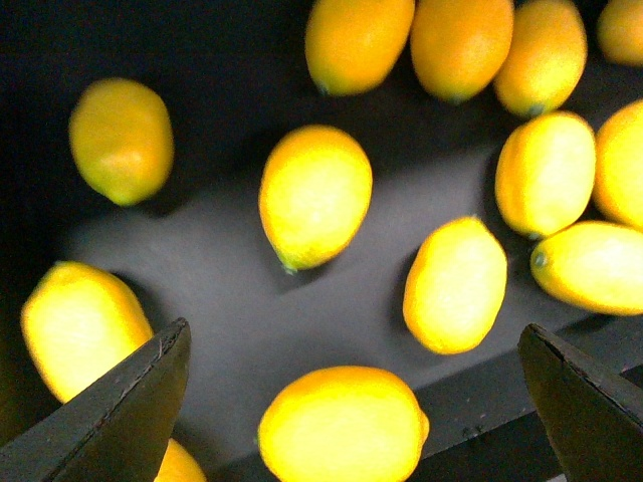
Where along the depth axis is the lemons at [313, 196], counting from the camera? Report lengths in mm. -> 204 millimetres
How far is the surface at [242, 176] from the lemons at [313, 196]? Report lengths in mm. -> 81 millimetres
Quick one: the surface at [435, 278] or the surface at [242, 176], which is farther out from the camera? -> The surface at [242, 176]
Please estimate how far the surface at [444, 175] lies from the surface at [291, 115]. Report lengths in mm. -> 114 millimetres
